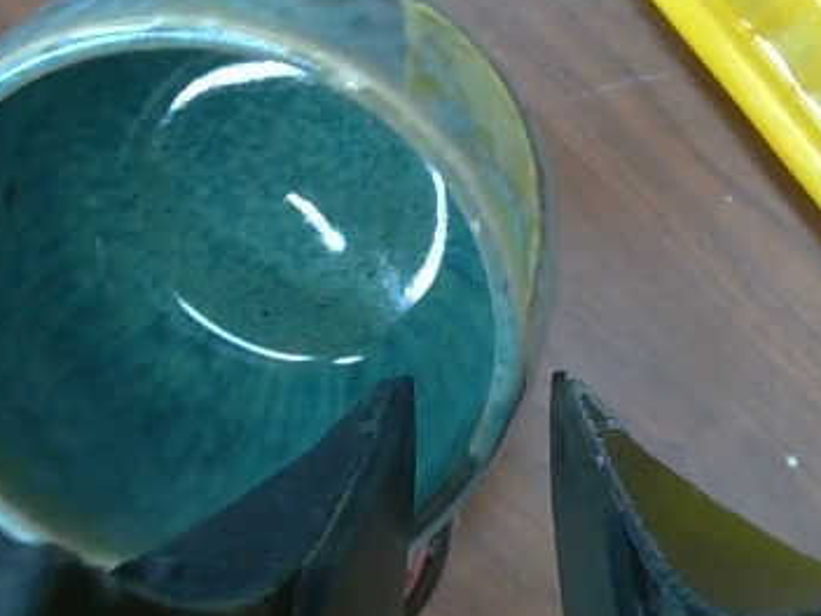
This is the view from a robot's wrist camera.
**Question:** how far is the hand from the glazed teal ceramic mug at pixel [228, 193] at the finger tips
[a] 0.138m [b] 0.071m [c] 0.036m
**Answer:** [b]

